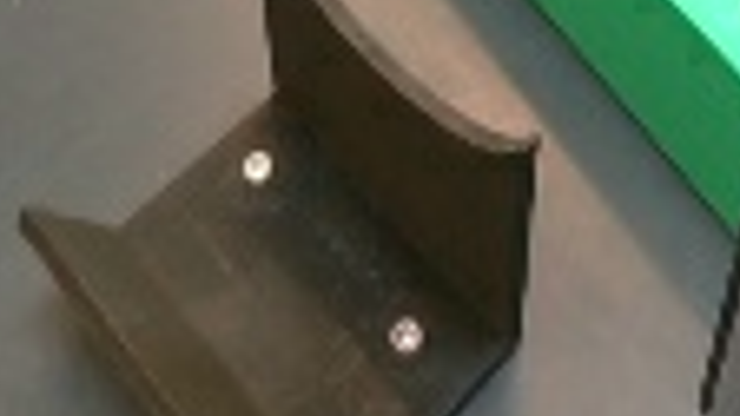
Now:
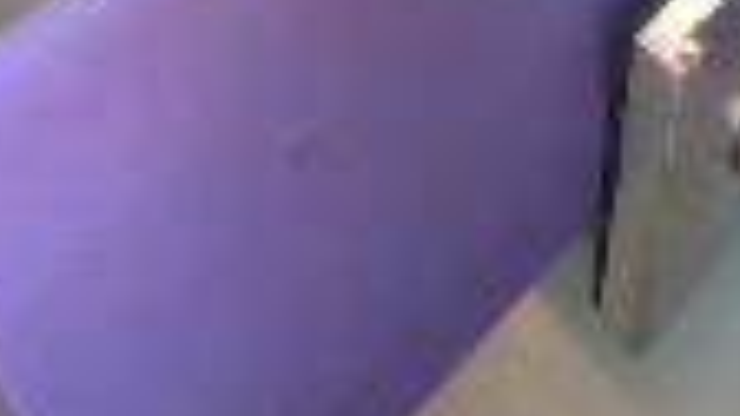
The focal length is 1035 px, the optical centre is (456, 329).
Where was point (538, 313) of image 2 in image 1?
[679, 314]
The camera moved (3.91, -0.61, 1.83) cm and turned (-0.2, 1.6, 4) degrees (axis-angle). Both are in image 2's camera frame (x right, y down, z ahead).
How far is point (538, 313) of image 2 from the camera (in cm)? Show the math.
In image 1: (679, 314)
Lens distortion: small
Corrected for the turn = (679, 314) rotated by (0.2, -1.6, -4) degrees = (647, 296)
Disparity in x = 647 - 538 = 109 px
Pixels from centre = 647 - 456 = 191 px
Depth = (focal length * move right - pixels from centre * move ahead) / disparity = (1035 * 3.91 - 191 * 1.83) / 109 = (4046.85 - 349.53) / 109 = 3697.32 / 109 = 33.9 cm
